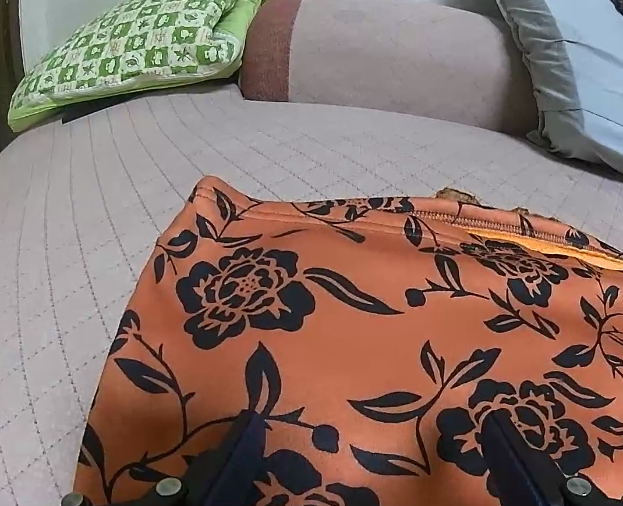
Give me the depth of pixel (558, 129). In cm, please.
39.0cm
Is pixel (276, 46) out past 100cm from the camera? Answer yes or no.
no
Tell me the distance from the viewpoint to pixel (251, 321). In cm, please.
15.2cm
For the log: distance between pixel (251, 321) and pixel (276, 46)? In cm, please.
48.0cm
what is distance between pixel (534, 289) and pixel (558, 129)
In cm, please.
35.6cm
I'd like the distance from the camera to pixel (559, 233). In cm, please.
23.0cm
